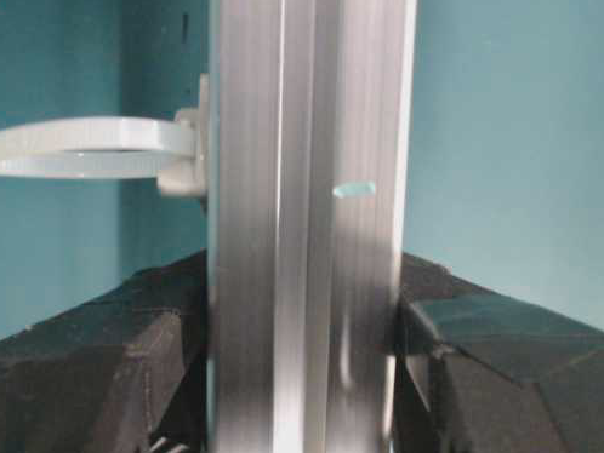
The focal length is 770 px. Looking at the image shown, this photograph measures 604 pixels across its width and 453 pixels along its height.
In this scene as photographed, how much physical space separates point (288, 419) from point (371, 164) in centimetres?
4.1

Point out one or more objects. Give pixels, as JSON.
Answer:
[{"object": "looped zip tie", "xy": [63, 149]}]

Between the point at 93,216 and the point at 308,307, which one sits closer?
the point at 308,307

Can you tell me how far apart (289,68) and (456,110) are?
0.357 ft

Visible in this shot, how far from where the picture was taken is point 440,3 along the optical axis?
0.200 m

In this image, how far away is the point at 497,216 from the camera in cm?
21.6

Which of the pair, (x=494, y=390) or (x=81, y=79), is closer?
(x=494, y=390)

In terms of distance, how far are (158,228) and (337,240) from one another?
0.363ft

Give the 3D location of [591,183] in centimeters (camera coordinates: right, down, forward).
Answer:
(8.0, -1.2, 21.3)

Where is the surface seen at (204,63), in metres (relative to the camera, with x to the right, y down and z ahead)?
(-0.025, -0.042, 0.200)

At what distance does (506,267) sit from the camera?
0.220 metres

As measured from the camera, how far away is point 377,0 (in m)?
0.107

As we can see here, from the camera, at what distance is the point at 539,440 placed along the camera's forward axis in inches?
2.59

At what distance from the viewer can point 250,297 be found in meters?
0.113

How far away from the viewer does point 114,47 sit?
20.1cm

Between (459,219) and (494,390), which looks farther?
(459,219)

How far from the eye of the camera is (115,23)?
200mm

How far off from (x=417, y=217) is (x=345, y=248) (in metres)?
0.107
